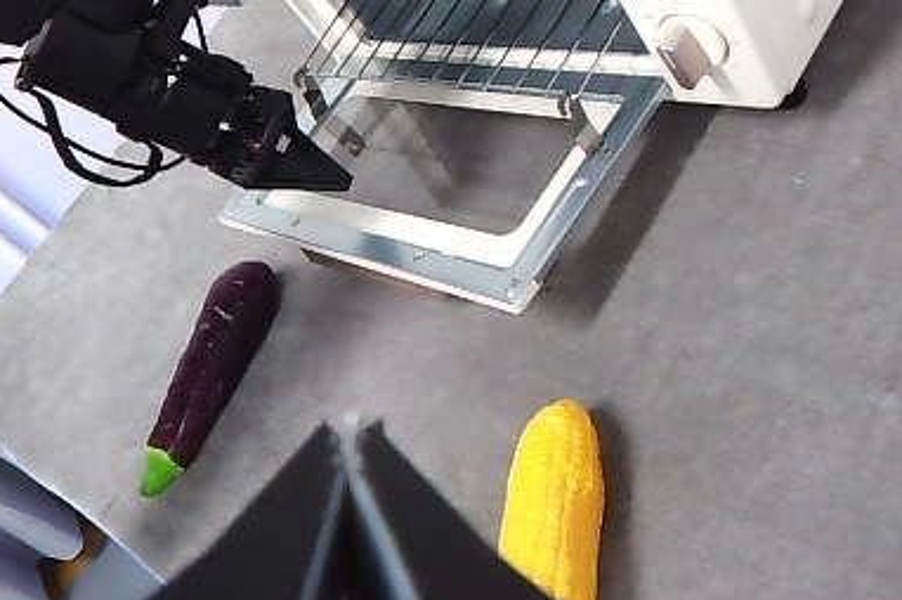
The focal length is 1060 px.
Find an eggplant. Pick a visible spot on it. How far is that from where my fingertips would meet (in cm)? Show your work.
Where the fingertips would meet: pixel (355, 448), depth: about 13.4 cm
Eggplant: pixel (204, 372), depth: about 68.2 cm
Forward = object depth - fingertip depth = 68.2 - 13.4 = 54.8 cm
Right of the fingertips: about -9.7 cm
Down from the fingertips: about 5.7 cm
Straight-line distance = sqrt(forward^2 + right^2 + down^2) = sqrt(54.8^2 + (-9.7)^2 + 5.7^2) = 55.9 cm
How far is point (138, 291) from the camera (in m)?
0.845
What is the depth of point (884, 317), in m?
0.481
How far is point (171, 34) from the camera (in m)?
0.564
